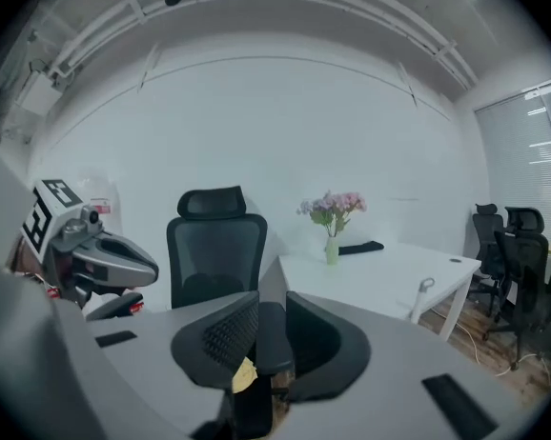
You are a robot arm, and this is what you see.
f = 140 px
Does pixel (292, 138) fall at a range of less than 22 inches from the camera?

No

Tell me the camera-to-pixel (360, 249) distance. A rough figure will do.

30 inches

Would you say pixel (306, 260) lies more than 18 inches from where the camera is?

Yes

